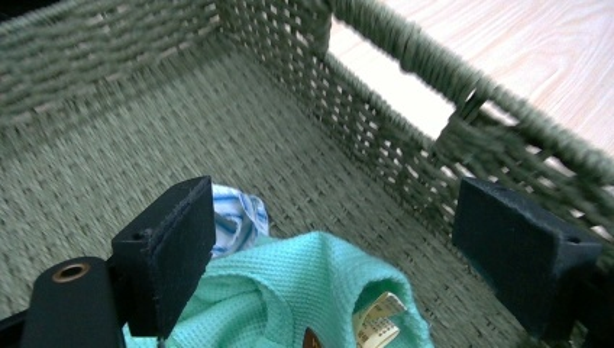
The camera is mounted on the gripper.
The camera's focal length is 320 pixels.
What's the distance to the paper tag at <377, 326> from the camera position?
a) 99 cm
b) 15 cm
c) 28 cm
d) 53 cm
b)

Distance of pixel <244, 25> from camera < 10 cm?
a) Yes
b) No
b)

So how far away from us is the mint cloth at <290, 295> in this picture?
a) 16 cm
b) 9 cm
a)

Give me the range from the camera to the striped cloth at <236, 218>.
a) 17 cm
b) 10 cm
a)

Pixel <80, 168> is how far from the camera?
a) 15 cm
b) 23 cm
b)

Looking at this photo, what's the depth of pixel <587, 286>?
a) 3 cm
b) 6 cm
b)

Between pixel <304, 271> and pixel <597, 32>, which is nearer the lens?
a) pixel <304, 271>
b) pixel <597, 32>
a)

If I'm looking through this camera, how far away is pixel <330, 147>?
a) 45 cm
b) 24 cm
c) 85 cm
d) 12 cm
b)

